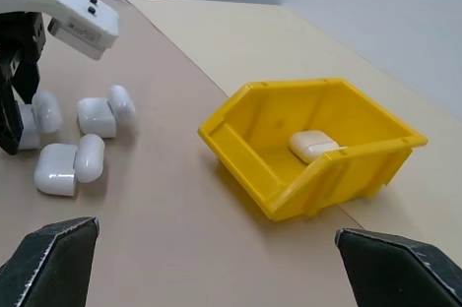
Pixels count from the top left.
How far should the jaws open to grab the earbud at [100, 114]? -> Approximately 5.1 centimeters
So how far away from us is the earbud at [100, 114] in this picture? -> Approximately 34.5 centimeters
